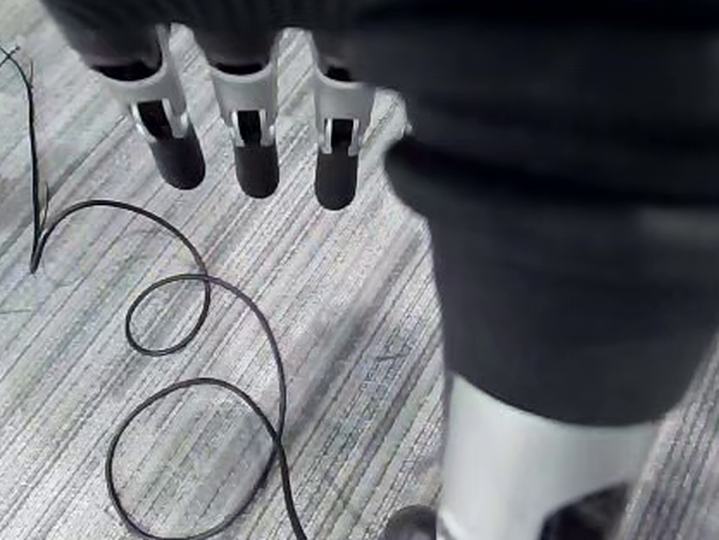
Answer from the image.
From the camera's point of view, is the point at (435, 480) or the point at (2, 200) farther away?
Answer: the point at (2, 200)
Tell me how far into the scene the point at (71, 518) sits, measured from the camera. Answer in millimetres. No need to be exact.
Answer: 459 mm
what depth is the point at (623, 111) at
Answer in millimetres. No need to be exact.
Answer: 42 mm
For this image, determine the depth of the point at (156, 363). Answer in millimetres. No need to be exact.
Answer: 515 mm
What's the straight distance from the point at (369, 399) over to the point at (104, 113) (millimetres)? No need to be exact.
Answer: 498 mm
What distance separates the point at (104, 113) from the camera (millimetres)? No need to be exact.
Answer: 665 mm
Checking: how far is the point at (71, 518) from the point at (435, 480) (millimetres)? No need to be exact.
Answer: 335 mm
